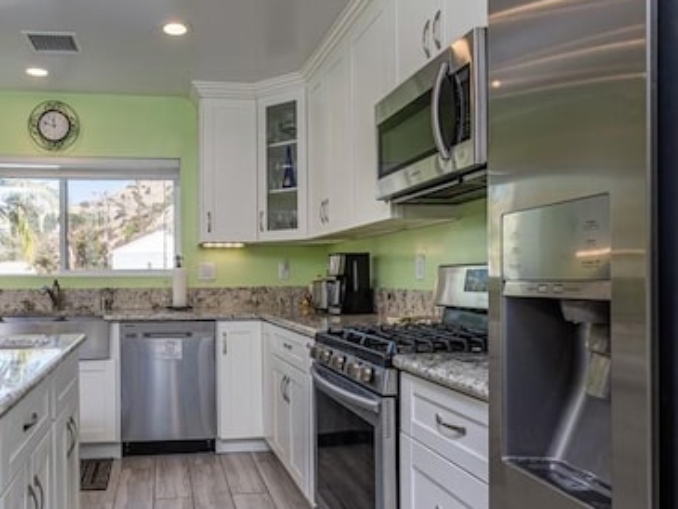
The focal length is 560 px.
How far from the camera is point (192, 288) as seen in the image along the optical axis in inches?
160

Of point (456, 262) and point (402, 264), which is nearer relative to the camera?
point (456, 262)

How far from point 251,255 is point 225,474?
1.64m

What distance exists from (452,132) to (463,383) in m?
0.76

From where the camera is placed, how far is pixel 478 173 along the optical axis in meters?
1.79

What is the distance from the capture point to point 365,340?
75.2 inches

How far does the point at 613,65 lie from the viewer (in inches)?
36.5

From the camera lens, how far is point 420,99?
77.7 inches

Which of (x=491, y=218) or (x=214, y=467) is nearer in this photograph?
(x=491, y=218)

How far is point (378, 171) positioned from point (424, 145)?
0.44m

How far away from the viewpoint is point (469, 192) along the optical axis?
2.24 metres

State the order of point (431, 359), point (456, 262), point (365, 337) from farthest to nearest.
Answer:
point (456, 262)
point (365, 337)
point (431, 359)

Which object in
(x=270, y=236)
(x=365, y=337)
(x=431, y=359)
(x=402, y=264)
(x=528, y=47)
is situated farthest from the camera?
(x=270, y=236)

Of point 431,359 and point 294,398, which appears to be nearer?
point 431,359

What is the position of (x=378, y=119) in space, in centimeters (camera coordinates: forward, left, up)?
(238, -14, 55)

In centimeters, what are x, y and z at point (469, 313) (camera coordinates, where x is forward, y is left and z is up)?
(233, -49, -23)

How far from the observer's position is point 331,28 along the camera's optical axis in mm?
3041

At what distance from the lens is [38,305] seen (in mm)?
3692

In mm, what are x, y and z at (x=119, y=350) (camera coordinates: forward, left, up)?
(3378, 1391, -609)

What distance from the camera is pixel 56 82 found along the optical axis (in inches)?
141

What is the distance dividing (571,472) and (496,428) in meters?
0.14

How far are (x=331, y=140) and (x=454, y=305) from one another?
4.11 feet

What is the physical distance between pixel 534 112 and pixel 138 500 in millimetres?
2614
